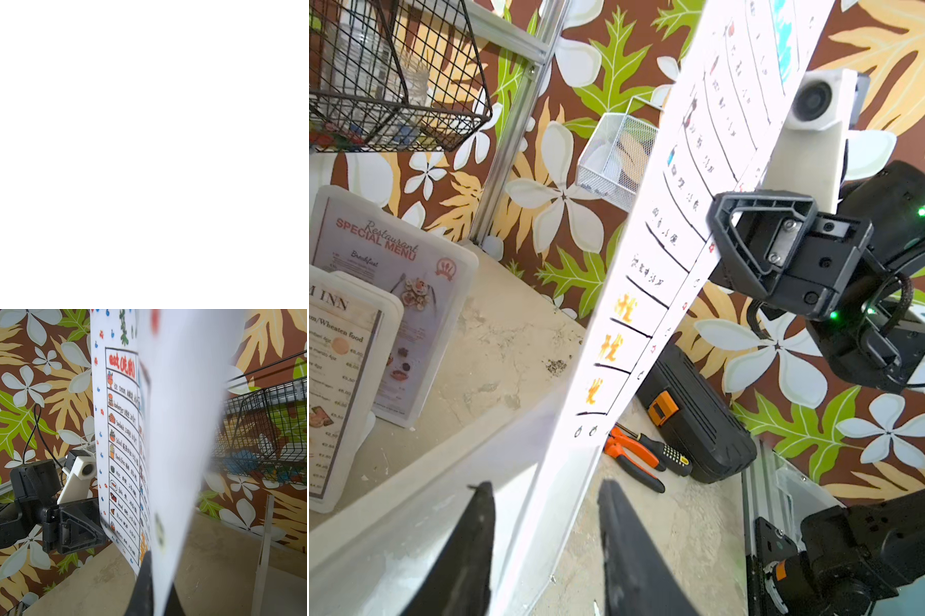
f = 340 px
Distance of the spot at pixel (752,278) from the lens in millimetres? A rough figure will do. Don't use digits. Two hundred thirty-eight millimetres.
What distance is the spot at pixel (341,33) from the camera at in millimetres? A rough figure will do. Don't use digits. Two hundred ninety-nine millimetres.
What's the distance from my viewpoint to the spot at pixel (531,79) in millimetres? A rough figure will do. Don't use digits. Six hundred fifty-one millimetres.
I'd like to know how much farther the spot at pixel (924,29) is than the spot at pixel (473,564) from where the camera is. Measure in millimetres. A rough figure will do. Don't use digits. Four hundred sixty-nine millimetres.
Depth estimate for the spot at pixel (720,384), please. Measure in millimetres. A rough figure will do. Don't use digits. Seven hundred ninety-seven millimetres.
